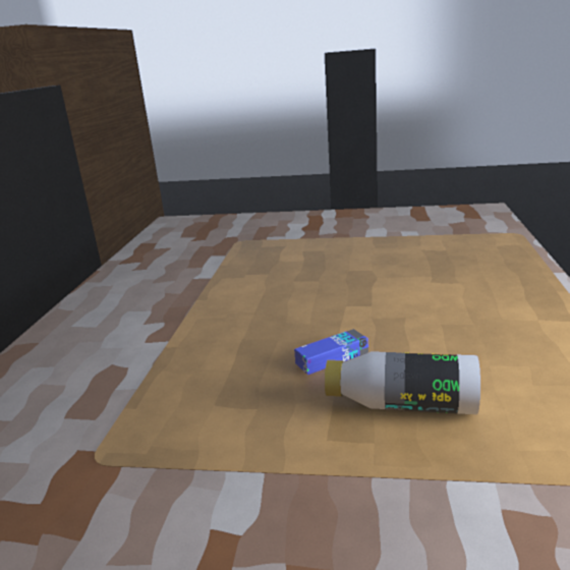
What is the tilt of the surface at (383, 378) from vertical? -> 38°.
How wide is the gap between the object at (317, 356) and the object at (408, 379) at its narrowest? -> 0.032 meters.
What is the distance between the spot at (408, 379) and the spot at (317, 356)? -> 0.105 meters.
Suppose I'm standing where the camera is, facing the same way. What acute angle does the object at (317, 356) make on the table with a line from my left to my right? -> 28°.
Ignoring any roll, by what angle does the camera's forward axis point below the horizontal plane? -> 23°.
